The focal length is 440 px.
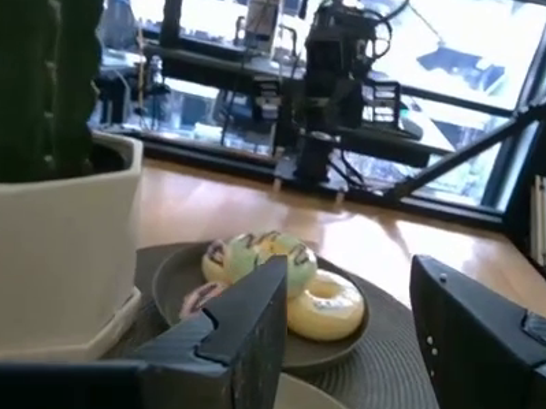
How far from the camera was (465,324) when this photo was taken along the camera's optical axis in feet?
0.240

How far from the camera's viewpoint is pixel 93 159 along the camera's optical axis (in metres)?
0.332

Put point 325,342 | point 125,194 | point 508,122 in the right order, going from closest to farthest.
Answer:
point 125,194
point 325,342
point 508,122

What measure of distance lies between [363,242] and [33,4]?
476 millimetres

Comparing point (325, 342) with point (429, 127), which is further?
point (429, 127)

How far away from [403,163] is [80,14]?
873 mm

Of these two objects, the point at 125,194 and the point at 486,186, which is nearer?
the point at 125,194

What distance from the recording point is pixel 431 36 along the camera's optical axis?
296.8 centimetres

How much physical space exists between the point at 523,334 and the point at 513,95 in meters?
3.467

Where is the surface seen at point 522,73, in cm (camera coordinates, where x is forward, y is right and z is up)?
(292.5, 174.3, 92.0)

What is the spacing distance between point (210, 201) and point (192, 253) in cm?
19.6

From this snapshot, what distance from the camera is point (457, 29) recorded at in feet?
9.560

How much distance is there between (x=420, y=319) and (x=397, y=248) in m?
0.541

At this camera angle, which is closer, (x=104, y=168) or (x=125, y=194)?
(x=125, y=194)

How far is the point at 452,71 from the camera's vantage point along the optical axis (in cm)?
301.7

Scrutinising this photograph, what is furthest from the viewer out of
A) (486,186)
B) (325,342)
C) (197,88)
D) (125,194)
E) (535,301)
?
(197,88)

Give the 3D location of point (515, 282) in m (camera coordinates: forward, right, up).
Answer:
(0.582, 0.334, -0.108)

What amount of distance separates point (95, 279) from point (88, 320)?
1.18 inches

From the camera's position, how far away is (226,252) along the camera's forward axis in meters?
0.410

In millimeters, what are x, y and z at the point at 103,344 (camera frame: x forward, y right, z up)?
(322, -118, -98)

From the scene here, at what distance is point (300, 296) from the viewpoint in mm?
377

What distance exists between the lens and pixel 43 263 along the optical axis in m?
0.277

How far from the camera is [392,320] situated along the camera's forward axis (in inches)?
16.54
